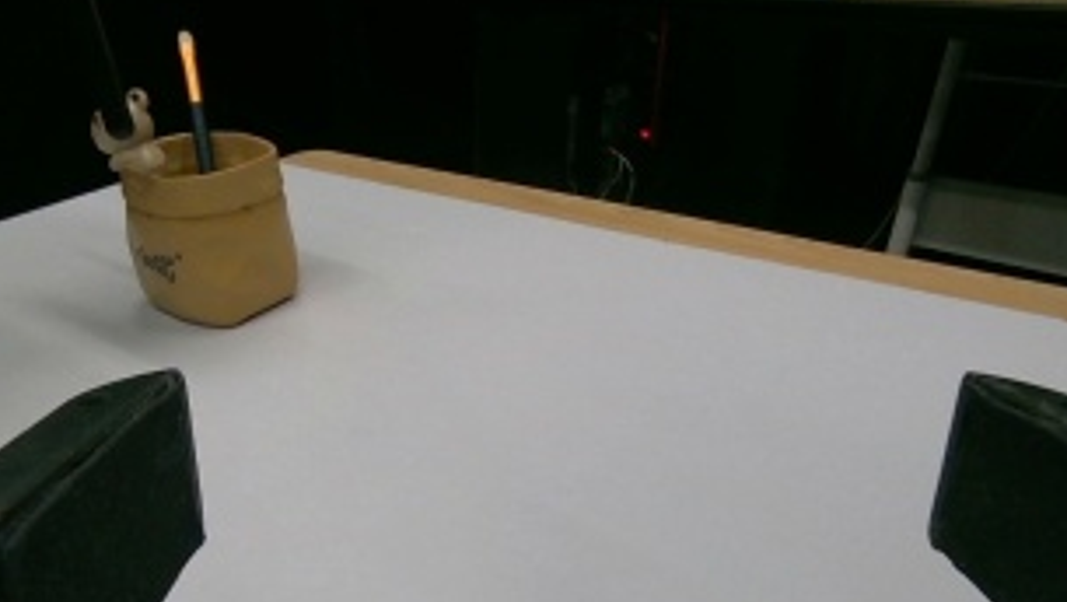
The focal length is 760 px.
Q: Would you say the pot near column 211, row 225 is wider than 0.16 meters?
A: No.
Q: In the camera's frame, what displacement brings the pot near column 211, row 225 to where the thin pencil-like stick near column 190, row 96 is? Give left/right, up/down and forward/back. (Unit: metres)
A: Left 0.020 meters; up 0.069 meters; forward 0.025 meters.
